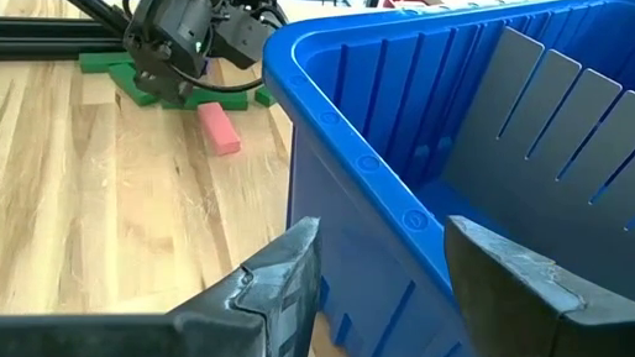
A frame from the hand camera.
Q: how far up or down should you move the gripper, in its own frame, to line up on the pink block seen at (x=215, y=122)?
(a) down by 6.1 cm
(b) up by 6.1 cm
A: (a)
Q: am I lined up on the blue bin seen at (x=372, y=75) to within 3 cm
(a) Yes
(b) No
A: (a)
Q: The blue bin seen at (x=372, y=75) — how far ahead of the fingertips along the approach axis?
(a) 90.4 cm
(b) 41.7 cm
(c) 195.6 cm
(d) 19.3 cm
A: (d)
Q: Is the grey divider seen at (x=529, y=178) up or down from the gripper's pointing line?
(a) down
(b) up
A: (a)
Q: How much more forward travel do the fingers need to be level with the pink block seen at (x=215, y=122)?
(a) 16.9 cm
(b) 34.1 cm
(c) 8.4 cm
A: (b)
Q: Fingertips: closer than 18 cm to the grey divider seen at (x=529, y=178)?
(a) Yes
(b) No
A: (b)
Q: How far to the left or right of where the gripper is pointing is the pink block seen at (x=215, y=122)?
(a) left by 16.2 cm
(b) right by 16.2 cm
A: (a)
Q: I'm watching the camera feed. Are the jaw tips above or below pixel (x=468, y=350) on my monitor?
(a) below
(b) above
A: (b)
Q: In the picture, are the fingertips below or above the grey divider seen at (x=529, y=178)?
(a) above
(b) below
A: (b)
